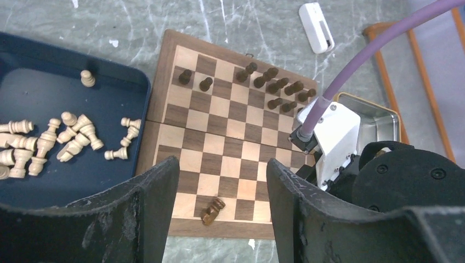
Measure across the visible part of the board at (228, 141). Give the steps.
True size ≈ 28.6 cm
Endpoints: (209, 236), (247, 57)
Apparent size = √((247 − 209)² + (236 − 57)²) = 183 px
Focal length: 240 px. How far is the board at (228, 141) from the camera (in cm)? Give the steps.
Distance from the camera = focal length × true size ÷ apparent size = 240 × 28.6 ÷ 183 = 37.5 cm
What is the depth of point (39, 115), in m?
0.286
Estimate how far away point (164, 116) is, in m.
0.326
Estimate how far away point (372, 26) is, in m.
0.550
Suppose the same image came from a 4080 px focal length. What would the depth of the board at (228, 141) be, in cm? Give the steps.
Distance from the camera = focal length × true size ÷ apparent size = 4080 × 28.6 ÷ 183 = 637.6 cm
